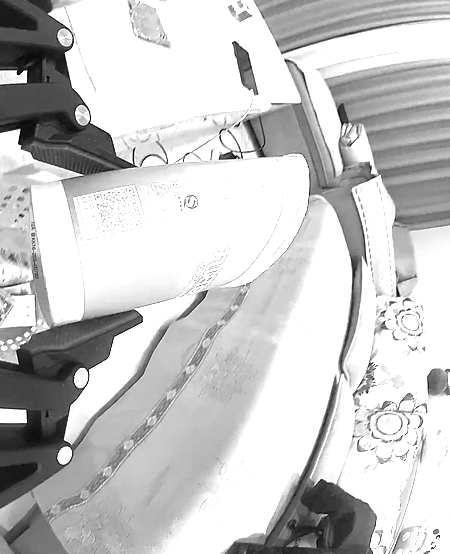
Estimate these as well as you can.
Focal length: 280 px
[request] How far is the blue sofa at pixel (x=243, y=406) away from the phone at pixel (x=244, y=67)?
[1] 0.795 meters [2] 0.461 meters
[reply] 1
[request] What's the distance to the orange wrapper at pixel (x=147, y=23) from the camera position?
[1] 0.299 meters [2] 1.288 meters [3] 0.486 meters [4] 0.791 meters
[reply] 1
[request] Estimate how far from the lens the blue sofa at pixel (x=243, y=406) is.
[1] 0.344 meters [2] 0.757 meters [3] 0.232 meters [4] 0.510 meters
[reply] 4
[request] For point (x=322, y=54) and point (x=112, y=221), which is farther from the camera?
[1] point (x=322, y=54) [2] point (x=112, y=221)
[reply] 1
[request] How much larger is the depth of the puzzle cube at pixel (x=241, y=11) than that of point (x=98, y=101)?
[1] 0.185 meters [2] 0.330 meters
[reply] 2
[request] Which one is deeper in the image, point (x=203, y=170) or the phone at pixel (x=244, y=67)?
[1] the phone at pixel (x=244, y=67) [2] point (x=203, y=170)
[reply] 1
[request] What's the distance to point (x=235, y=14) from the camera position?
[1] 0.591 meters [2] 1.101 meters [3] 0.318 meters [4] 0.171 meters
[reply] 1
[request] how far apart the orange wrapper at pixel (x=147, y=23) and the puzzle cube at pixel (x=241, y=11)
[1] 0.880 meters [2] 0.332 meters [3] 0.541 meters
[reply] 3
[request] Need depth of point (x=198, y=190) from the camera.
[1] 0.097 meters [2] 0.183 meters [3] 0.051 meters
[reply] 1
